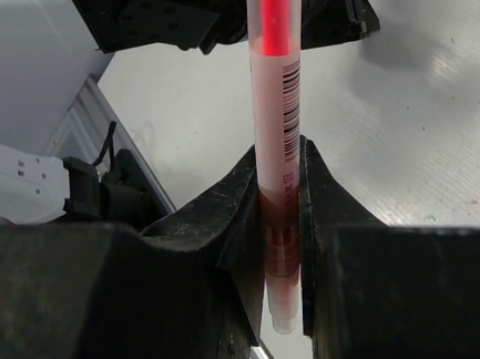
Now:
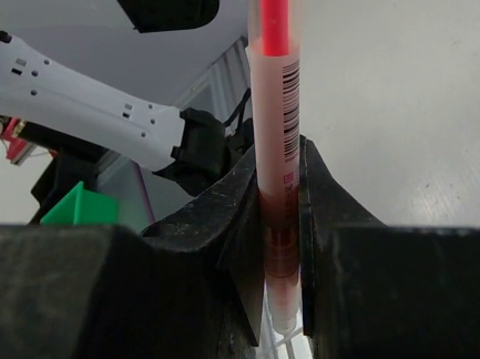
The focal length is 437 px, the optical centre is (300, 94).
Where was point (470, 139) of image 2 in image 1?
[311, 101]
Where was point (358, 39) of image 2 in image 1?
hidden
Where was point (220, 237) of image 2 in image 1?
on the gripper
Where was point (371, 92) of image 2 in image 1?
[223, 88]
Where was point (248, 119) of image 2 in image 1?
[120, 151]
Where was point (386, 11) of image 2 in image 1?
hidden
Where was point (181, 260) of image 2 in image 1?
on the gripper
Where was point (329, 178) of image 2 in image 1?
on the gripper
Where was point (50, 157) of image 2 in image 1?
out of view
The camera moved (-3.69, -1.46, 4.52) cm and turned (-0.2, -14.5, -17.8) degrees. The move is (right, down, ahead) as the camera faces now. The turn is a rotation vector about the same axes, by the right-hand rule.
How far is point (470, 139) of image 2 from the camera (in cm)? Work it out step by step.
Match in image 1: (311, 101)
Lens distortion: small
With the camera's turn undone = (311, 101) rotated by (0.2, 14.5, 17.8) degrees = (420, 120)
Disparity in x = 420 - 470 = -50 px
Pixels from centre = 420 - 300 = 120 px
Depth = (focal length * move right - pixels from centre * move ahead) / disparity = (437 * (-3.69) - 120 * 4.52) / (-50) = (-1612.53 - 542.4) / (-50) = -2154.93 / (-50) = 43.1 cm
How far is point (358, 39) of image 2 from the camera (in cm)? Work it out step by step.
Match in image 1: hidden, so can't triangulate
Depth by eye: about 59.2 cm
